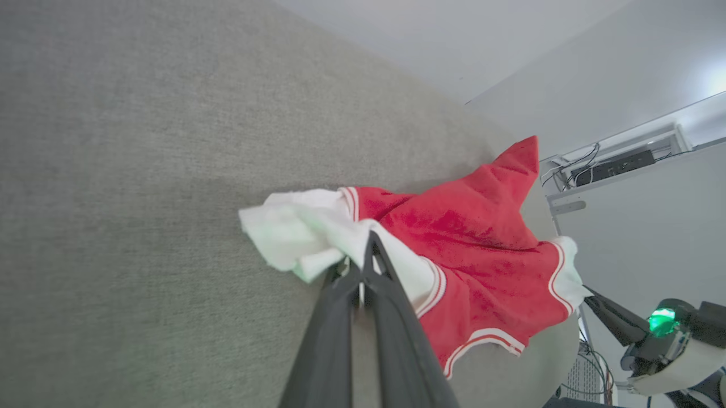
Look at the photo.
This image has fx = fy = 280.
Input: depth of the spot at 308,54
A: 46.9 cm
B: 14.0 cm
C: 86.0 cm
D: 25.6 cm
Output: D: 25.6 cm
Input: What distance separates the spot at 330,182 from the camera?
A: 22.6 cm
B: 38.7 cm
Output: A: 22.6 cm
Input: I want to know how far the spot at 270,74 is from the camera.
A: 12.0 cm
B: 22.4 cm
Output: B: 22.4 cm
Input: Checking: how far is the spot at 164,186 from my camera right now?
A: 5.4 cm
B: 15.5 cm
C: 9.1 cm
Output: B: 15.5 cm
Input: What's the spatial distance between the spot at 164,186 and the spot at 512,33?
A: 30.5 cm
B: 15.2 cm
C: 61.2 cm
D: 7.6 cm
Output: C: 61.2 cm
